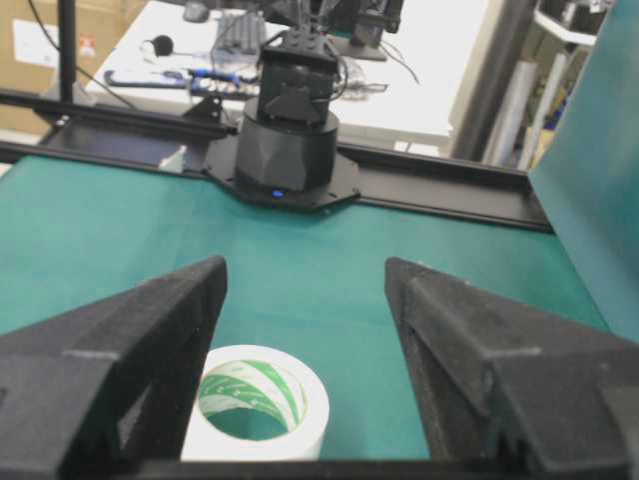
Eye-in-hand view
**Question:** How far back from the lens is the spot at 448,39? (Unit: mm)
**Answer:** around 3501 mm

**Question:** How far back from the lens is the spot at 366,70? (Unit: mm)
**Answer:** around 1893 mm

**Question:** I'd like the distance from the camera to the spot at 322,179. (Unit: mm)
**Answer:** around 934 mm

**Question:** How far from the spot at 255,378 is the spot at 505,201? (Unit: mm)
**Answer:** around 645 mm

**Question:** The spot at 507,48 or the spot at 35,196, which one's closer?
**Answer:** the spot at 35,196

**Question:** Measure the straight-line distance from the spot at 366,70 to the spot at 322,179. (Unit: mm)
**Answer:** around 1056 mm

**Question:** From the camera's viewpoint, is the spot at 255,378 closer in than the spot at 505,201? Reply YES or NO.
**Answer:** YES

